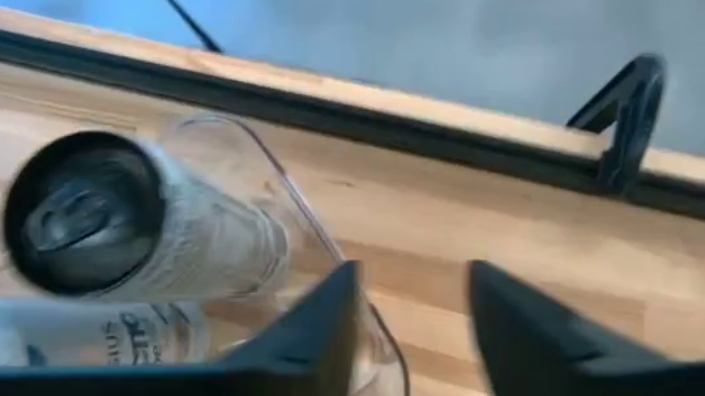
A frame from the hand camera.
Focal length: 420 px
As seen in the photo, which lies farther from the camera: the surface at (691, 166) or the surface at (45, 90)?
surface at (45, 90)

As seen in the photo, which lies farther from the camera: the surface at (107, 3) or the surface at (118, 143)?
surface at (107, 3)

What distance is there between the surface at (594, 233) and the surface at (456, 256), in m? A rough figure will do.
0.09

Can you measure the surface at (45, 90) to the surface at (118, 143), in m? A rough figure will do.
0.26

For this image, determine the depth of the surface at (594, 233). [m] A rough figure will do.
0.27

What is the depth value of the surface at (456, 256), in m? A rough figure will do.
0.28

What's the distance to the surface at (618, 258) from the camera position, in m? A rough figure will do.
0.27

